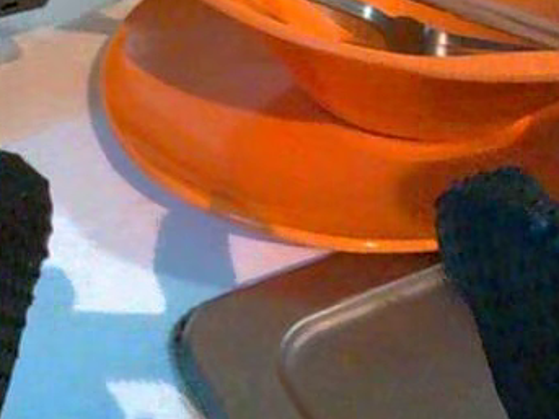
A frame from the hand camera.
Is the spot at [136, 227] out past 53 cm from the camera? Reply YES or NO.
NO.
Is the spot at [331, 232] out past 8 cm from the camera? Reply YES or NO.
YES.
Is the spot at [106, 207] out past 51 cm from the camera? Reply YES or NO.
NO.
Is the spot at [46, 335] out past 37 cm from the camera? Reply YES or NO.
NO.
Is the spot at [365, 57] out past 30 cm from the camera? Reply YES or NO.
NO.
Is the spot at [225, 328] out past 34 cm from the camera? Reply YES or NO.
NO.
